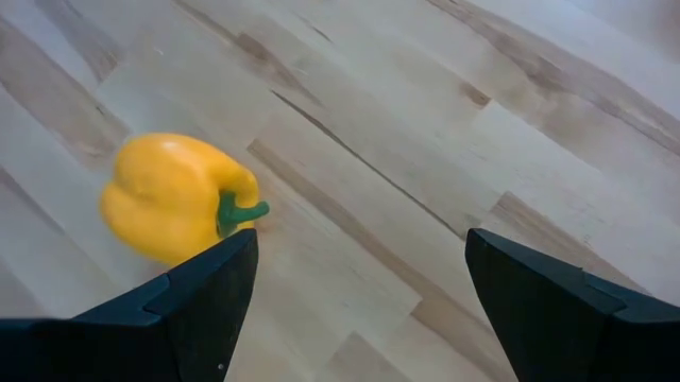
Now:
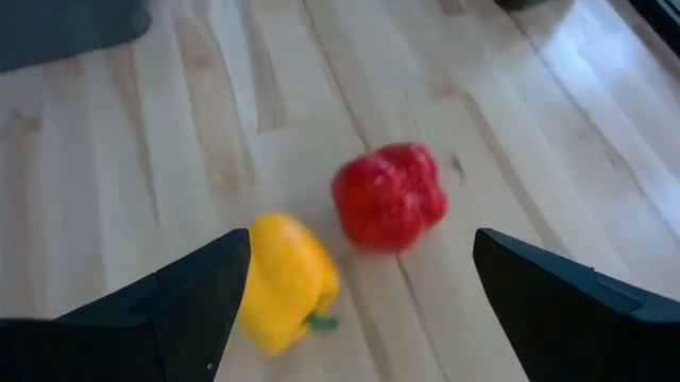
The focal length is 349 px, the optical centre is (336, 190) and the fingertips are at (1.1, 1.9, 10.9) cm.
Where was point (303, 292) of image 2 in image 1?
[190, 190]
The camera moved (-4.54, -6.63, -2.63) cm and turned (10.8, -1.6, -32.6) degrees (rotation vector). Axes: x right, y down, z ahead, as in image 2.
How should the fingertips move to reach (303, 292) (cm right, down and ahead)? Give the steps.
Match in image 1: (190, 190)
Lens distortion: small
With the camera's turn undone = (190, 190) rotated by (-10.8, 1.6, 32.6) degrees = (206, 177)
Disparity in y = 177 - 292 = -115 px
Pixels from centre = 177 - 190 = -13 px
Depth = (focal length × move down - pixels from centre × move ahead) / disparity = (349 × (-6.63) - (-13) × (-2.63)) / (-115) = (-2313.87 - 34.19) / (-115) = -2348.06 / (-115) = 20.4 cm
Right of the camera = (x - centre x) × depth / focal length = (303 - 336) × 20.4 / 349 = -1.9 cm
Down from the camera = (y - centre y) × depth / focal length = (292 - 190) × 20.4 / 349 = 6.0 cm
Offset = (right, down, depth) - fingertips = (-1.9, 6.0, 20.4) - (1.1, 1.9, 10.9) = (-3.0, 4.1, 9.5) cm
Between the fingers? no
